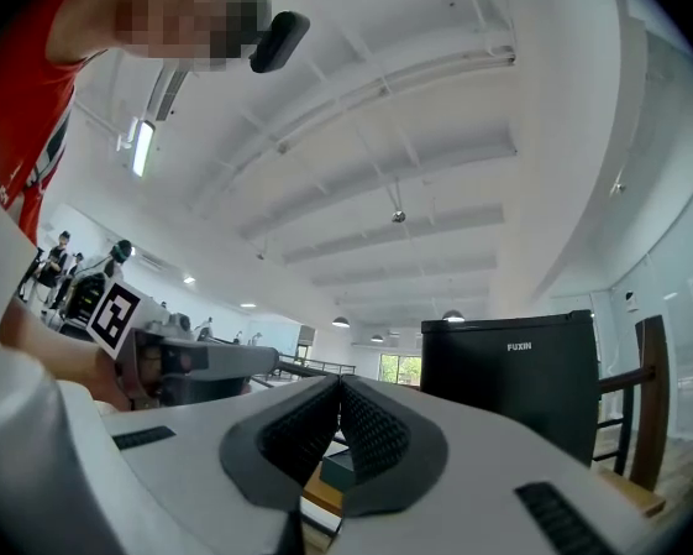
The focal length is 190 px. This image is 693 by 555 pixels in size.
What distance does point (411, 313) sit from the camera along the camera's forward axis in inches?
257.43

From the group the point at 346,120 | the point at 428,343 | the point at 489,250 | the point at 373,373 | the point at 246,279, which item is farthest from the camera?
the point at 373,373

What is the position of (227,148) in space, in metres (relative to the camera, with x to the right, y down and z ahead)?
(-1.812, -1.988, 2.239)

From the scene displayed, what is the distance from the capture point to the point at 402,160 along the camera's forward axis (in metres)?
2.39

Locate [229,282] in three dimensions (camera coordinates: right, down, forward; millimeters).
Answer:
(-3845, 156, 5498)

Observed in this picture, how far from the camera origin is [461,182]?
2558 mm

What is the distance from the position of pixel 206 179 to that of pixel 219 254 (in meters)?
2.50

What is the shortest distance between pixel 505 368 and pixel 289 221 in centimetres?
395.3

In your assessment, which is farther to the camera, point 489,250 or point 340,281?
point 340,281

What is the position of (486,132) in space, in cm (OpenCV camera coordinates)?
(180.4, -186.3, 171.8)

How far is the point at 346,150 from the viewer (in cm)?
237.1

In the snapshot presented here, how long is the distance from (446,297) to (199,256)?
7860 millimetres

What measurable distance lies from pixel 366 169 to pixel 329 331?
17.735 feet

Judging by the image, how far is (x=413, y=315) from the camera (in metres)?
6.52

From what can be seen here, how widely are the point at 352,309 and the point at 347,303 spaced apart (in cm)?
33.1

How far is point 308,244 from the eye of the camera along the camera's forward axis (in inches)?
189.82

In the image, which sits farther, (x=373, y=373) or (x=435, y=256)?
(x=373, y=373)

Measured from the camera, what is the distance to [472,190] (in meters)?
2.65

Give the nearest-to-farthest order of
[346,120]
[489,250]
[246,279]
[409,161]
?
[346,120]
[409,161]
[489,250]
[246,279]

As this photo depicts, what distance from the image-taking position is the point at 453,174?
2451 mm

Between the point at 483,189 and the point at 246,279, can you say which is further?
the point at 246,279

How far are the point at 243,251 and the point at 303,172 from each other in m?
3.18

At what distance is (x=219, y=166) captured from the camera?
8.244 feet
